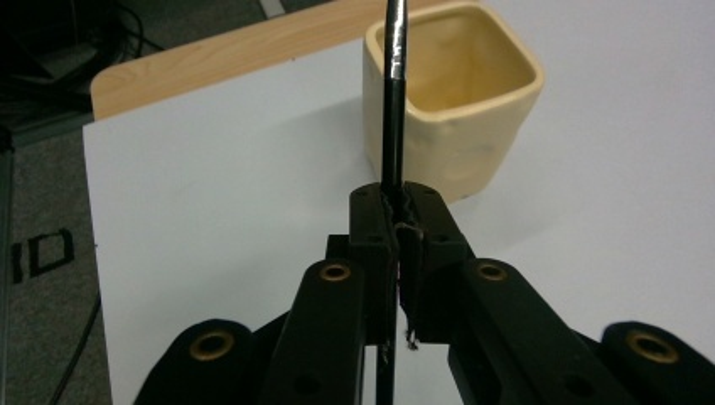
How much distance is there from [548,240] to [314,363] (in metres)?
0.260

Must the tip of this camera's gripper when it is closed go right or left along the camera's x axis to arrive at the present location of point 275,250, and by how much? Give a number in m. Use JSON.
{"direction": "left", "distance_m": 0.069}

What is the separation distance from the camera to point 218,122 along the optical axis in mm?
324

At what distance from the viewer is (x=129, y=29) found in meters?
1.368

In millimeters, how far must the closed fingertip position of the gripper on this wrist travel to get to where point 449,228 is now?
31

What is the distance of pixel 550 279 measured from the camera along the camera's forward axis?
254mm

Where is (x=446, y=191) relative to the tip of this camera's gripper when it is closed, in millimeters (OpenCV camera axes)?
(51, -15, 139)

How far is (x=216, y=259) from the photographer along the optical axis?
0.265 m

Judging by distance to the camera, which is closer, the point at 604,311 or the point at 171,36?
the point at 604,311

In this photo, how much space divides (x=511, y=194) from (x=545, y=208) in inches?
1.04

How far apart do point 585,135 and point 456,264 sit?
0.297 m

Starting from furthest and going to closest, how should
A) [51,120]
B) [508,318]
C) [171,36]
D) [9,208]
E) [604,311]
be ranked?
[171,36]
[51,120]
[9,208]
[604,311]
[508,318]

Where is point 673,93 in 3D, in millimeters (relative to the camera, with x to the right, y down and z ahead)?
(288, -99, 330)

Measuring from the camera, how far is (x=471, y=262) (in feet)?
0.252

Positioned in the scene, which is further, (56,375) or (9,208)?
(9,208)

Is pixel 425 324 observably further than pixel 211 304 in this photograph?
No

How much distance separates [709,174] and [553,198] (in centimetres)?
13.0

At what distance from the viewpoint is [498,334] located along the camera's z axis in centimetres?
5.8

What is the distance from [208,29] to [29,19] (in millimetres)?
534

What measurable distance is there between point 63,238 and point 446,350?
1.127 metres

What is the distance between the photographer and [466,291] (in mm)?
72

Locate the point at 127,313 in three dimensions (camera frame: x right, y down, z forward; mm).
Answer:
(-158, 75, 249)

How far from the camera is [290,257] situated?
0.265 m

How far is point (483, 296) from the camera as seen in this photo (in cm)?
6.6

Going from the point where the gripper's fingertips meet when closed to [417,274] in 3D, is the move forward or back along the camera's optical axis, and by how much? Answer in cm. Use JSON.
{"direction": "back", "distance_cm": 3.2}

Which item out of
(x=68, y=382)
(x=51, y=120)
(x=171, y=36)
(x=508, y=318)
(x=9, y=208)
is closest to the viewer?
(x=508, y=318)

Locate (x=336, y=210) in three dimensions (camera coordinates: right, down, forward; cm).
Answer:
(-1.6, 0.5, 28.2)
